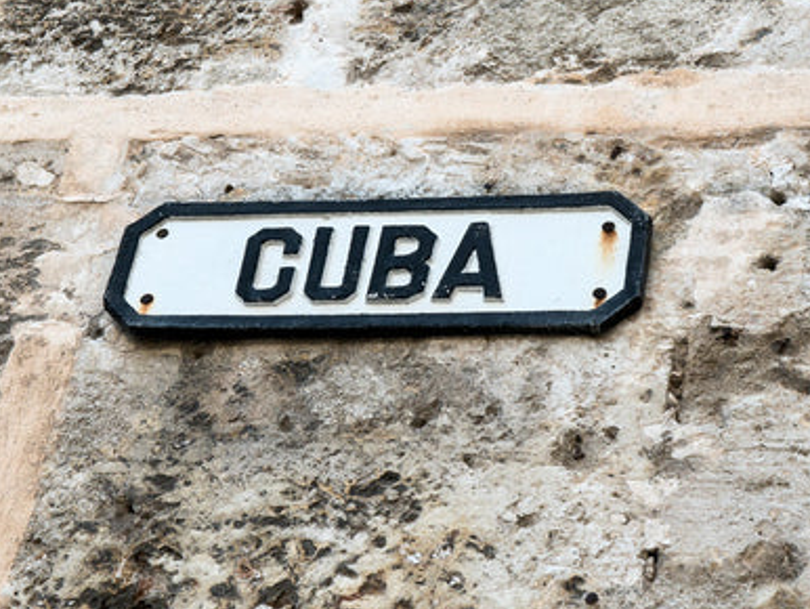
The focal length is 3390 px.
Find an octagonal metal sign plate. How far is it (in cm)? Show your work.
Location: (385, 263)
Edges: (114, 271), (647, 259)
Span in pixels = √((647 - 114)² + (271 - 259)²) = 533 px
Physical span ≈ 43.3 cm
Distance from the camera = focal length · physical span / span in pixels = 3390 · 43.3 / 533 = 275.4 cm
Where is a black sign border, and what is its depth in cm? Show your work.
Location: (385, 324)
Edges: (105, 282), (647, 263)
Span in pixels = √((647 - 105)² + (282 - 263)²) = 542 px
Physical span ≈ 43.3 cm
Distance from the camera = focal length · physical span / span in pixels = 3390 · 43.3 / 542 = 270.8 cm
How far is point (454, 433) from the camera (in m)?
2.653
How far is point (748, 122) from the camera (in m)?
2.743
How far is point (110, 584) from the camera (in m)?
2.659
